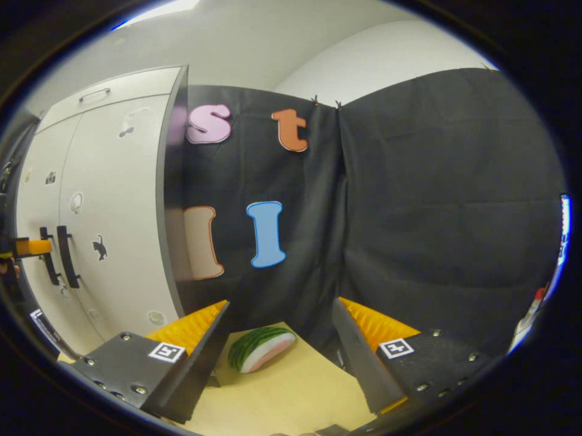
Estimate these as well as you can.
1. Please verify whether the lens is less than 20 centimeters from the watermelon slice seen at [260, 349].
No.
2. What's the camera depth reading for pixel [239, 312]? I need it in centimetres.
73
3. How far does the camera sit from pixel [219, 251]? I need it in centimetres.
69
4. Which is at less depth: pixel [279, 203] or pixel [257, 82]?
pixel [279, 203]
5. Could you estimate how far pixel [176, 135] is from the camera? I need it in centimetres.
40
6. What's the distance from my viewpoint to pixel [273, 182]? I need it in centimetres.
77
